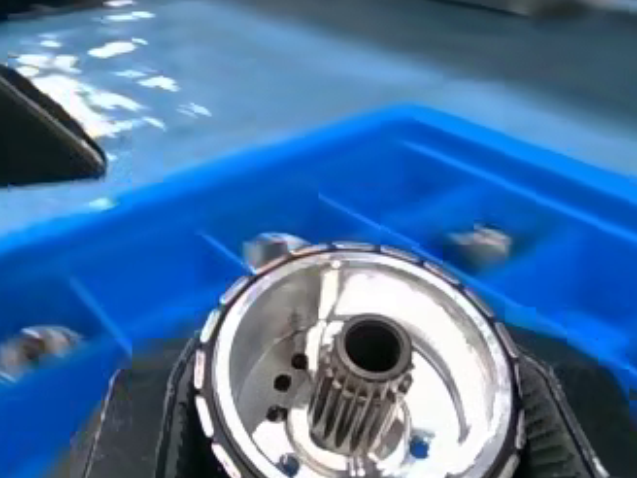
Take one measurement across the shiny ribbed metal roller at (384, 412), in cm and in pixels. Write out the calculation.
Physical size ≈ 3.2 cm
Endpoints: (202, 432), (515, 398)
Size in pixels = √((515 - 202)² + (432 - 398)²) = 315 px
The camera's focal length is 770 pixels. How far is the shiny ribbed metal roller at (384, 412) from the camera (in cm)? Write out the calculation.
Depth = focal length · physical size / size in pixels = 770 · 3.2 / 315 = 7.8 cm
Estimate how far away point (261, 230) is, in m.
0.32
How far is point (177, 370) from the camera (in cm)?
8.2
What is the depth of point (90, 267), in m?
0.29
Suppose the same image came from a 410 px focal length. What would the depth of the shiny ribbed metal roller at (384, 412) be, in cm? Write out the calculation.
Depth = focal length · physical size / size in pixels = 410 · 3.2 / 315 = 4.2 cm
